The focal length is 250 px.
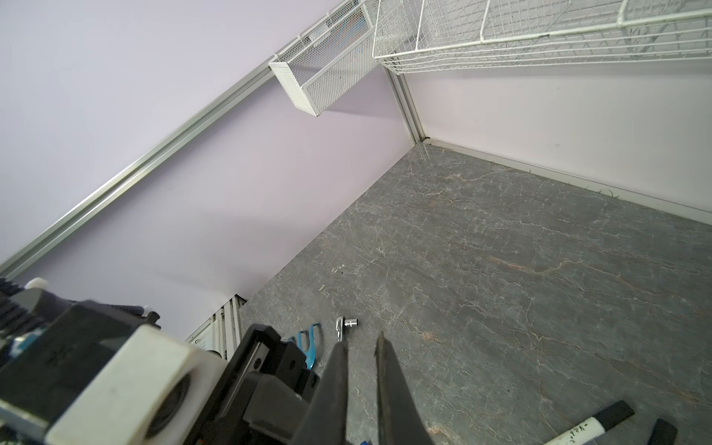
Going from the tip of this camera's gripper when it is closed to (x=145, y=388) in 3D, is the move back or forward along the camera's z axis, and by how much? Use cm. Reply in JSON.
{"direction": "back", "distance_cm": 2.3}

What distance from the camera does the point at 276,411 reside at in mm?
125

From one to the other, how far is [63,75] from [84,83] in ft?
0.083

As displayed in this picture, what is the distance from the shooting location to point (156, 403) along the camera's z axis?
70mm

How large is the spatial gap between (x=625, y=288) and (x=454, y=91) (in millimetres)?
464

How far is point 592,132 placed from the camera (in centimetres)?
40.5

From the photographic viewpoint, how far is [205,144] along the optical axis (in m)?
0.558

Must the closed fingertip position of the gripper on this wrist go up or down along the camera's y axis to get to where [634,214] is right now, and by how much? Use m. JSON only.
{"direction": "up", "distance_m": 0.050}

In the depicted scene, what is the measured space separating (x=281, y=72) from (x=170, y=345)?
1.717 feet

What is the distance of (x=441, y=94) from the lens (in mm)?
628

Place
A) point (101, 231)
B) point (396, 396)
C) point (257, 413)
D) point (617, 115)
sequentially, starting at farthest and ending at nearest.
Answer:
1. point (101, 231)
2. point (617, 115)
3. point (257, 413)
4. point (396, 396)

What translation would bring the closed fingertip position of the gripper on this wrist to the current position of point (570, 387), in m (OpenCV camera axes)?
(0.248, 0.141, 0.199)

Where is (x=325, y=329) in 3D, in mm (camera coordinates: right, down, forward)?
(-72, 221, 511)

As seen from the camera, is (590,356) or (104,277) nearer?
(590,356)

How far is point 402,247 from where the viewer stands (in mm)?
547

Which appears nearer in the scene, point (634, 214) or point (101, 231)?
point (634, 214)

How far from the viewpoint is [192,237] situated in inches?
24.14

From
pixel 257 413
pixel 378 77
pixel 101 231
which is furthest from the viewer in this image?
pixel 378 77

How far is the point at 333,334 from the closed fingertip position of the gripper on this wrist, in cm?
43.7

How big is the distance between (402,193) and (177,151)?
1.733ft

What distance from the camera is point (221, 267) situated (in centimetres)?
67.4

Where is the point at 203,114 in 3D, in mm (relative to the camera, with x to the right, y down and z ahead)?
(-325, -193, 516)

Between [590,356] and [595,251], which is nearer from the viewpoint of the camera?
[590,356]

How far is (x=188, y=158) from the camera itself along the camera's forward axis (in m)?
0.553

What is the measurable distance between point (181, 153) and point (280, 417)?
58.9cm

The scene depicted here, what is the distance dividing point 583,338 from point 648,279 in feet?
0.366

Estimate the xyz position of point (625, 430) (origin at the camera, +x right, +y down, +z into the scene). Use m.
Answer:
(0.272, 0.210, 0.257)
